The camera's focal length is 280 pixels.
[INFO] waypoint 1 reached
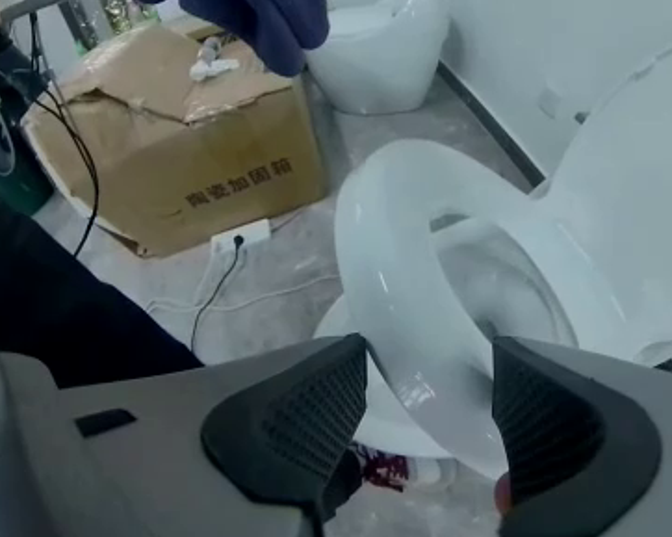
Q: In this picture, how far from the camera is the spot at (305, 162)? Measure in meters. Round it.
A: 0.84
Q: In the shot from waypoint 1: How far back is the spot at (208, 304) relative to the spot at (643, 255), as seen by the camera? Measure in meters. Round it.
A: 0.68
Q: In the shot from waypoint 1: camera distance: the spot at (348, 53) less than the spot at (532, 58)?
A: No.
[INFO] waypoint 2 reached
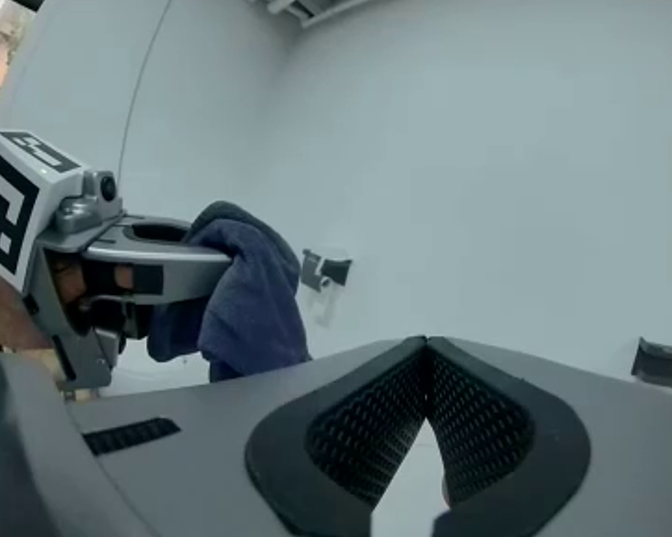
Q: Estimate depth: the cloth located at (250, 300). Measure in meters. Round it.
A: 0.18
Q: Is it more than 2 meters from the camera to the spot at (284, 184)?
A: No.
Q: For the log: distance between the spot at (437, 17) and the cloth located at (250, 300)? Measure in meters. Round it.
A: 1.39
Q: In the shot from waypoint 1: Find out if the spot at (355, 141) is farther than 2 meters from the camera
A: No.
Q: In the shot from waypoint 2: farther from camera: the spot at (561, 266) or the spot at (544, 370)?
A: spot at (561, 266)
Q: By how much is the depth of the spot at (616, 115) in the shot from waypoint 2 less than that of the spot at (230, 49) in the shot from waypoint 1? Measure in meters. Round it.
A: 0.42
